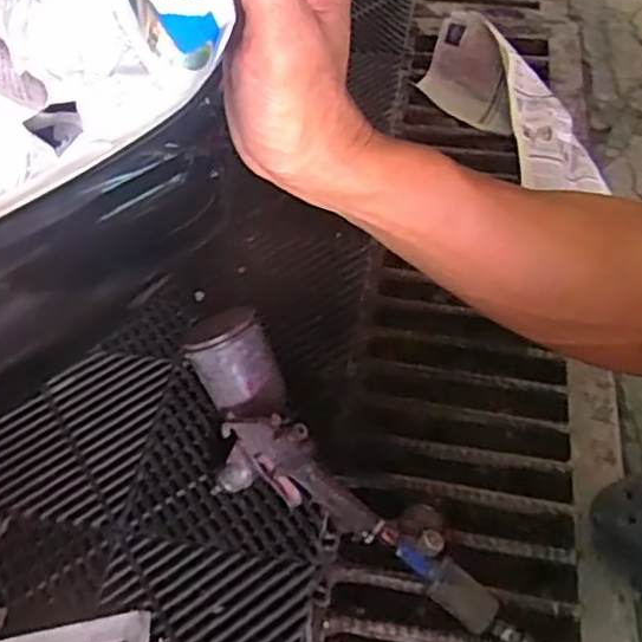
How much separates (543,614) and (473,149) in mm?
630

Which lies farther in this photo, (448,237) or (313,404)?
(313,404)

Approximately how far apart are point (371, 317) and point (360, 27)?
572 mm

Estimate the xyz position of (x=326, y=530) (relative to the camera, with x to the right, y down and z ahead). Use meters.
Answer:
(0.006, 0.203, 0.746)

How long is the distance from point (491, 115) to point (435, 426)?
0.50 m

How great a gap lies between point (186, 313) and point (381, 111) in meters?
0.44

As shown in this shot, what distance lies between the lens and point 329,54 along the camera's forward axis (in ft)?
0.94

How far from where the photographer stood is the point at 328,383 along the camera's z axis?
2.733 feet

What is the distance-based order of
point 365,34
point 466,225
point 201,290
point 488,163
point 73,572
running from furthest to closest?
1. point 365,34
2. point 488,163
3. point 201,290
4. point 73,572
5. point 466,225

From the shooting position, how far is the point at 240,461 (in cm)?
72.0

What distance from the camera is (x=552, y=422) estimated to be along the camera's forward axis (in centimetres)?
81.4

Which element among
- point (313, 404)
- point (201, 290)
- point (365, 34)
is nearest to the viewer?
point (313, 404)

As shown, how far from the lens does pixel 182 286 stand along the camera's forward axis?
2.967ft

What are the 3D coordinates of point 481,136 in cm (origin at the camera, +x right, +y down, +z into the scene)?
(23.8, -27.4, 107.4)

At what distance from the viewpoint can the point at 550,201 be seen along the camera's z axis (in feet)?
1.20

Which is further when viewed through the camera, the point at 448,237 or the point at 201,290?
the point at 201,290

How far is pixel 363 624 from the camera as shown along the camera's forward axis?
0.71 metres

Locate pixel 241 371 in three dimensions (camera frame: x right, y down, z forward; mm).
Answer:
(-76, 47, 715)

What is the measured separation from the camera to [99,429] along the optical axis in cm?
82.0

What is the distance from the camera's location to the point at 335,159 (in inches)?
12.59

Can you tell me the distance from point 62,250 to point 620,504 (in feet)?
1.81

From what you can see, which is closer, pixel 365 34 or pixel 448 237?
pixel 448 237

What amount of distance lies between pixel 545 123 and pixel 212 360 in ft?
1.88
